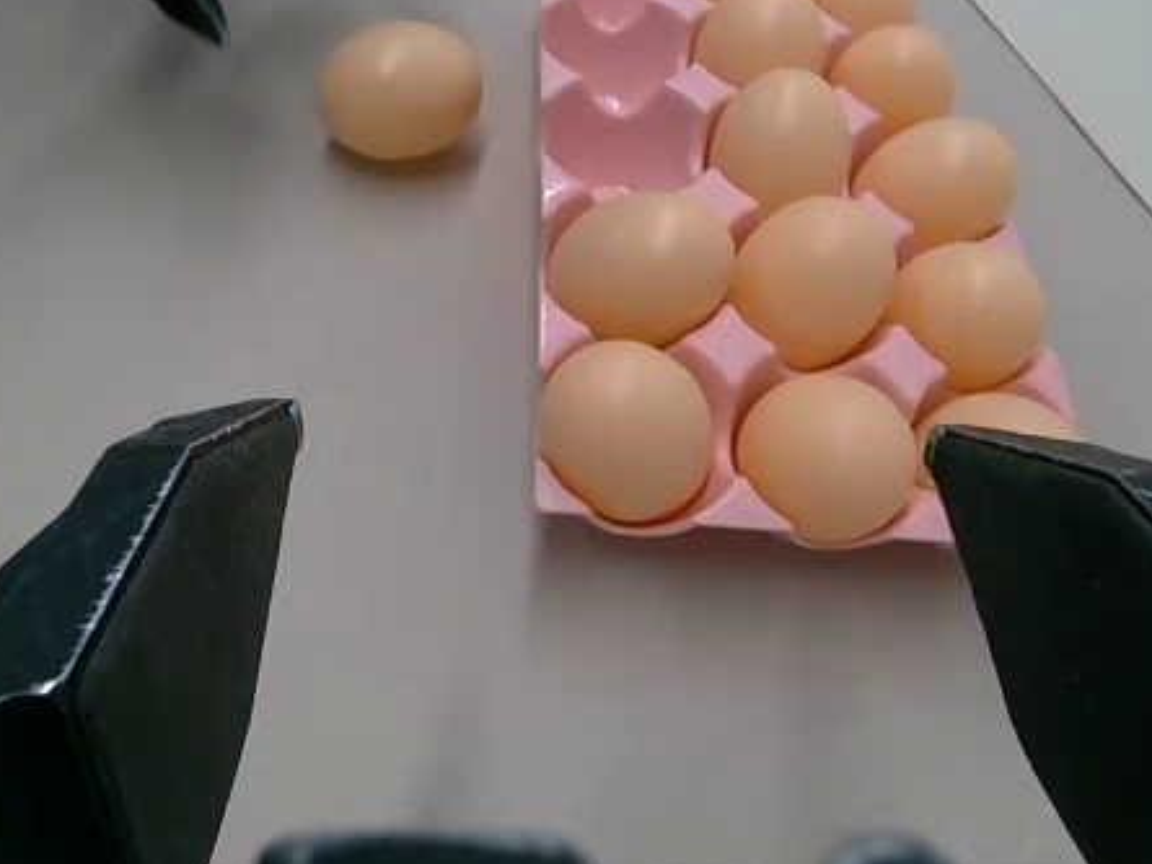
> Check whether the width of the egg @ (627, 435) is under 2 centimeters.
Nope
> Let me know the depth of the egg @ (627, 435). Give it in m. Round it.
0.22
